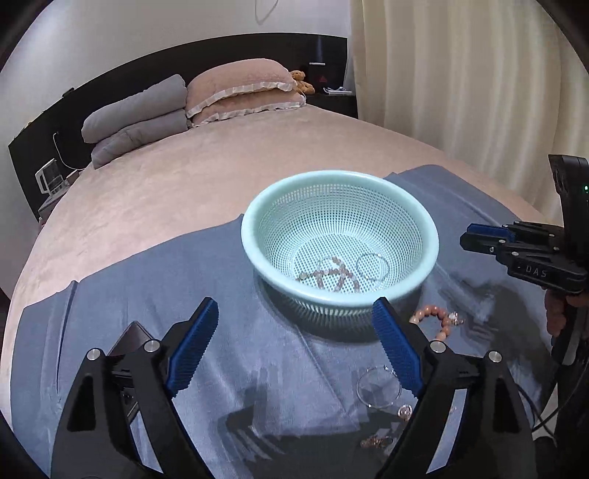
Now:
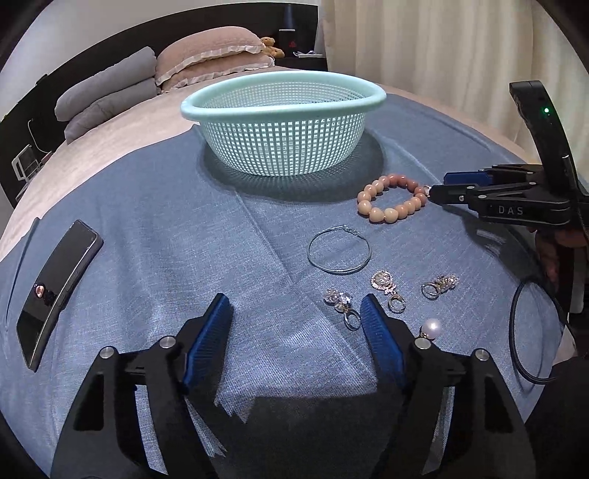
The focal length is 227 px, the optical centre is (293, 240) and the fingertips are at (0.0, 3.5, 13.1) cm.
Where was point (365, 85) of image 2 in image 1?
[417, 208]
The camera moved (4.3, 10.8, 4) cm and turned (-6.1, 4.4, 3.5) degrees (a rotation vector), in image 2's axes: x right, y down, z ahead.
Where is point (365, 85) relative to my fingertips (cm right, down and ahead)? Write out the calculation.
Match in image 1: (417, 208)
Lens distortion: too large to triangulate
Depth ≈ 19.9 cm
Right of the camera ≈ 8.0 cm
Down from the camera ≈ -17.1 cm
From the fingertips = (right, down, depth) − fingertips = (8.0, -17.1, 19.9) − (0.0, 3.5, 13.1) = (8.0, -20.6, 6.8) cm
If I closed now, would that point be between the fingertips? no
